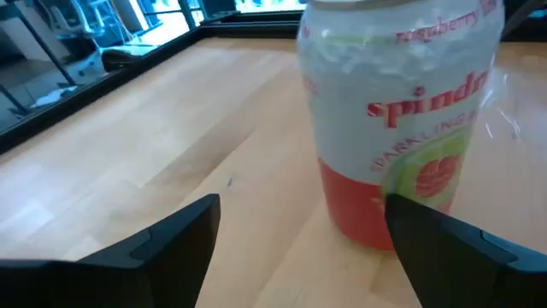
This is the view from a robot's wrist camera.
Q1. How far left or right should I steer the arm to line up with the raspberry lime can? Reply in plain English.
A1. Lining my fingers up with the raspberry lime can takes a sideways move of 24 millimeters to the right.

Q2. What's the camera's distance to the raspberry lime can? Reply in plain English.
A2. The image puts the raspberry lime can at a depth of 78 millimeters.

Q3. Figure out if the end effector must move up or down in its own image frame to point at the raspberry lime can. Reply in plain English.
A3. Judging by the wrist camera, the tool tip reaches alignment with the raspberry lime can by moving up.

